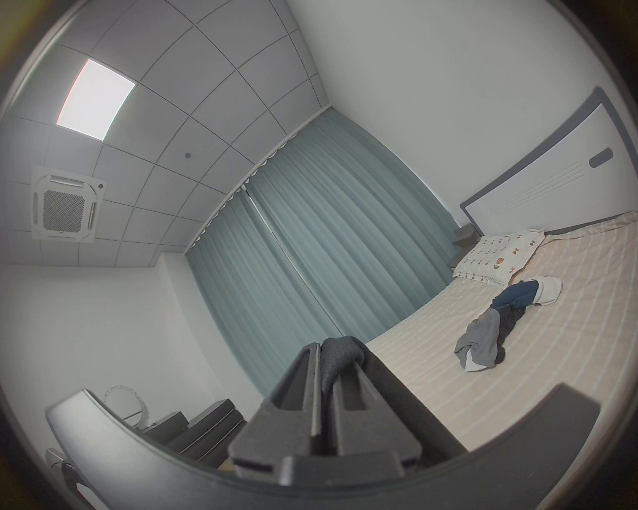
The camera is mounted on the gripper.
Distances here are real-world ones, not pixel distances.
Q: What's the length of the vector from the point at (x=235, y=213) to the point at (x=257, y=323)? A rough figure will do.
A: I get 1.5 m.
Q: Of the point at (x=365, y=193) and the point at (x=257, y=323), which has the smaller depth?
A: Should be the point at (x=365, y=193).
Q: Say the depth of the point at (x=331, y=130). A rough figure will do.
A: I'd say 1.9 m.
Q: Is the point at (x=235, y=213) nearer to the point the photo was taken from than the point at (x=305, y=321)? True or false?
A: false
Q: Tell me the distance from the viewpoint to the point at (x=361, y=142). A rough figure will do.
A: 1.8 m or so.
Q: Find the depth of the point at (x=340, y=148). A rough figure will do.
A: The depth is 1.9 m.
